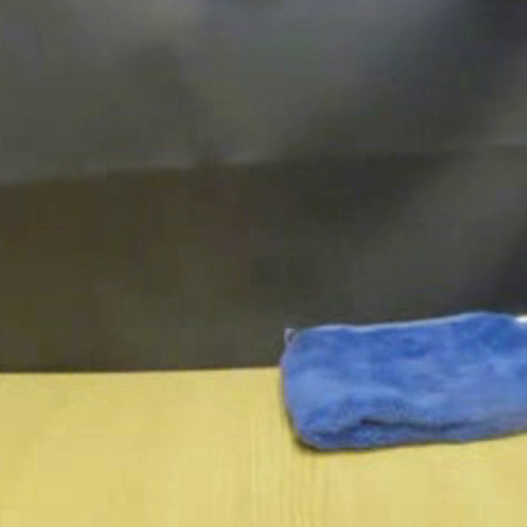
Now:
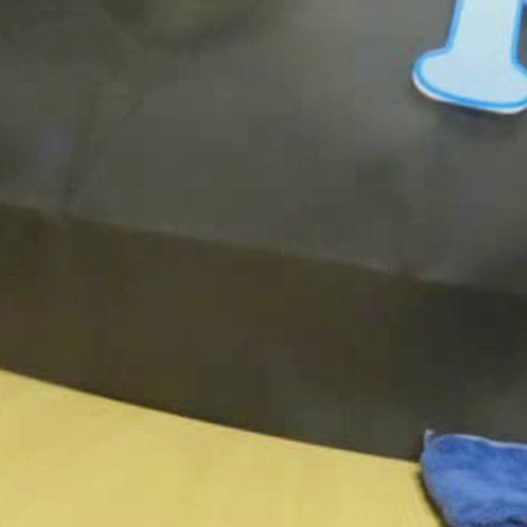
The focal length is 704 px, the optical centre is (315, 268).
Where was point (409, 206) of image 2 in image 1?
[195, 93]
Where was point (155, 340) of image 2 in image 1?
out of view
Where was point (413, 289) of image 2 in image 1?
[226, 181]
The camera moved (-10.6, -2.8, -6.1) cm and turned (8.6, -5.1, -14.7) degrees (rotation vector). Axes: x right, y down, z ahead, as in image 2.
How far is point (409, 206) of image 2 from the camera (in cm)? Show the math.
Match in image 1: (195, 93)
Lens distortion: too large to triangulate
Depth ≈ 67.6 cm
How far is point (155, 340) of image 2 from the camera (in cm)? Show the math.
Match in image 1: out of view, so can't triangulate
Depth ≈ 67.1 cm
